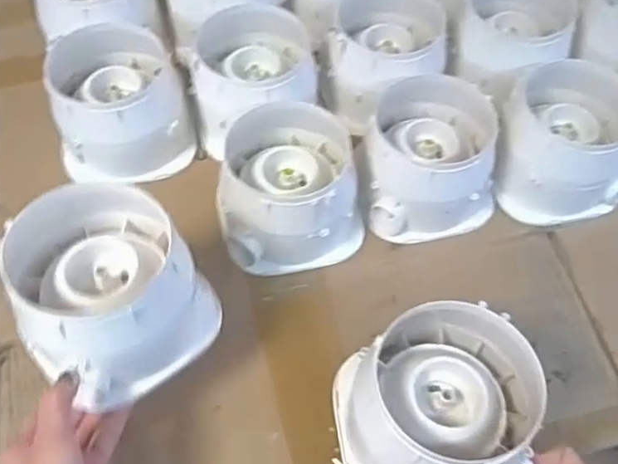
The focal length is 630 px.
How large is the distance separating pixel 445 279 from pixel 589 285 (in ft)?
1.598

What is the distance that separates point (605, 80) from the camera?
66.5 cm

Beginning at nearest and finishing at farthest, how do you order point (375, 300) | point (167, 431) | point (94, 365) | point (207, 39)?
point (94, 365) → point (167, 431) → point (375, 300) → point (207, 39)

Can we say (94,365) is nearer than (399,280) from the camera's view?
Yes

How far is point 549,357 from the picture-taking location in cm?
56.8

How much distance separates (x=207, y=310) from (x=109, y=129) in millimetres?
222

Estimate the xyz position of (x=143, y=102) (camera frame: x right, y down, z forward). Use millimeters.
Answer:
(-156, -120, 619)

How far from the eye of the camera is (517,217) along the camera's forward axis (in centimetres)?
65.5

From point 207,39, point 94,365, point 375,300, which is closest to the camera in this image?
point 94,365

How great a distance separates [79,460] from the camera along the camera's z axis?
1.347 ft

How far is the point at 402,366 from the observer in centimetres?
44.9

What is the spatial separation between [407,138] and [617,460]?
1.159m

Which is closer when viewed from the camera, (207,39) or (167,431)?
(167,431)

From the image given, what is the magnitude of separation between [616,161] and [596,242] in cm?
39.1

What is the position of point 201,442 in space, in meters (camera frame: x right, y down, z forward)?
(-0.089, 0.177, 0.521)

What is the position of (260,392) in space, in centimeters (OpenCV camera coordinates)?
(-4.1, 14.0, 54.2)

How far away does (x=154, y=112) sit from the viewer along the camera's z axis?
629 millimetres

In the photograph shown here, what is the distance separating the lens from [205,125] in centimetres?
68.9

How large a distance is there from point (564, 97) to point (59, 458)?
1.944ft

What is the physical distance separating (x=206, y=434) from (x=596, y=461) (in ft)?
3.919

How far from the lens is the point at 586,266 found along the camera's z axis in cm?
98.1

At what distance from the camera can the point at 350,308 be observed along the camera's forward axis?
60.1 centimetres
